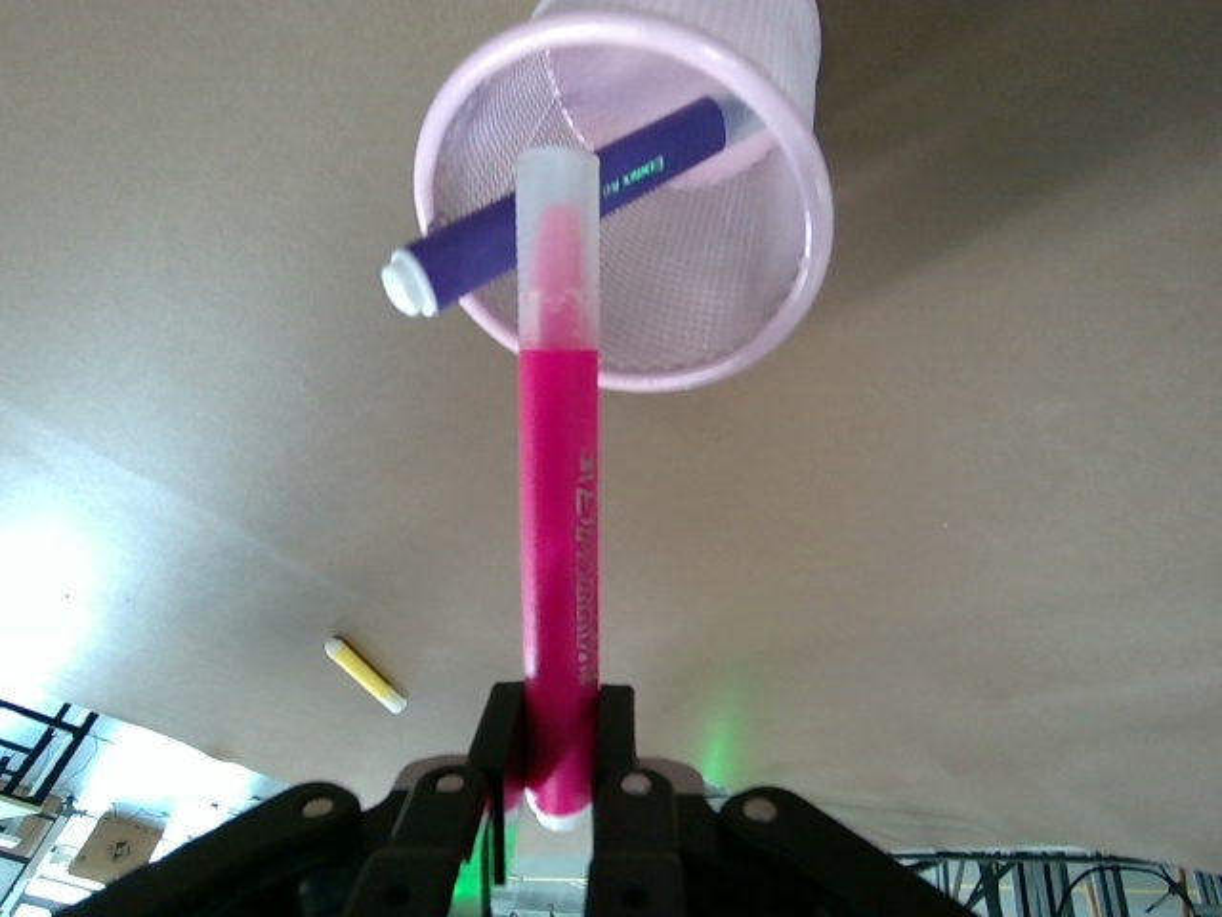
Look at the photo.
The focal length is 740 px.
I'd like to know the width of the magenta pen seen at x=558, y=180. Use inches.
0.5 inches
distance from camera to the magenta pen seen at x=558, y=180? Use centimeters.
12.5 centimeters
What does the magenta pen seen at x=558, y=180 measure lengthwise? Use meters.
0.128 meters
